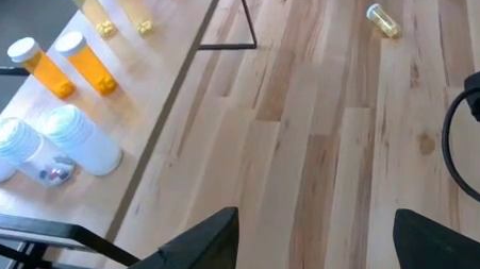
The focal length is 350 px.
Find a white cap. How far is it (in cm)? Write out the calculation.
Location: (23, 49)
Endpoints: (11, 57), (35, 41)
Apparent span = √((35 - 11)² + (57 - 41)²) = 29 px
Real span ≈ 2.6 cm
Depth = focal length × real span / apparent span = 350 × 2.6 / 29 = 31.4 cm
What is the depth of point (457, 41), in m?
0.52
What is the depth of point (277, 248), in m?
0.41
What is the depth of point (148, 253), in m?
0.42
